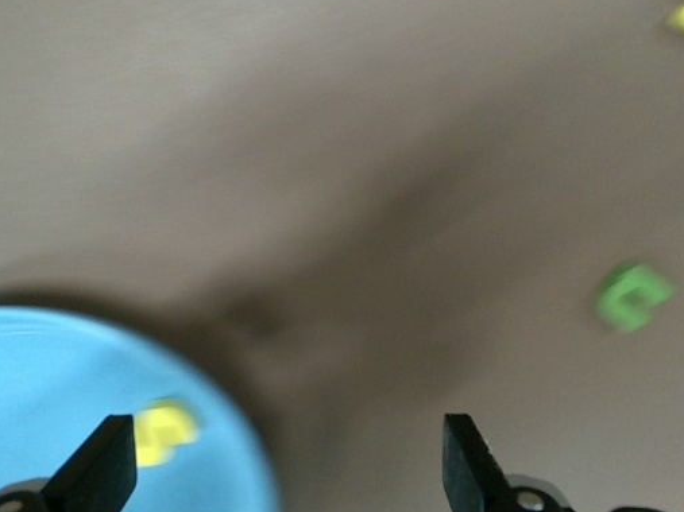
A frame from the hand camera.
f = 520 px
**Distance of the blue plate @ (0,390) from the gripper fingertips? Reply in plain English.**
Around 13.3 cm to the blue plate @ (0,390).

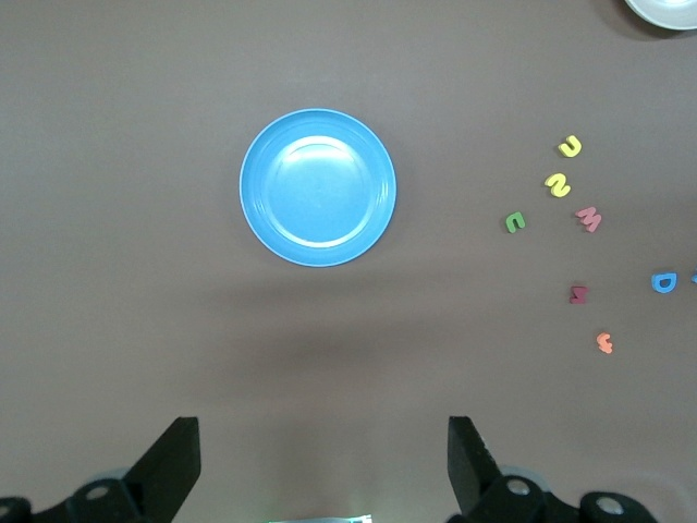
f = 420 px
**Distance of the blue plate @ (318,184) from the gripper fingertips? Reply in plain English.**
Around 42.0 cm to the blue plate @ (318,184).

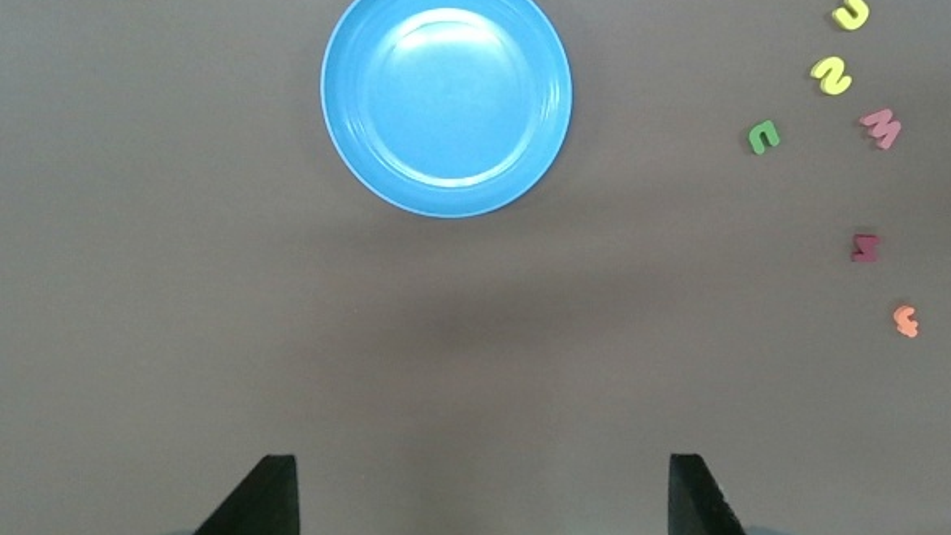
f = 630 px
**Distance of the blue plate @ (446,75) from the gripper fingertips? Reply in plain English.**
Around 39.5 cm to the blue plate @ (446,75).

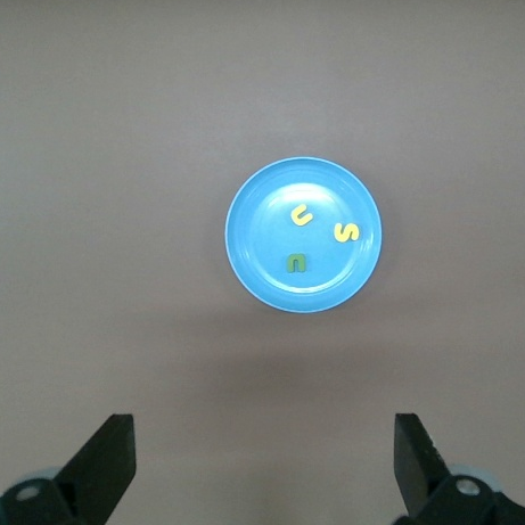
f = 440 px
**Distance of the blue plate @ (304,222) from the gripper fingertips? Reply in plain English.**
Around 42.2 cm to the blue plate @ (304,222).

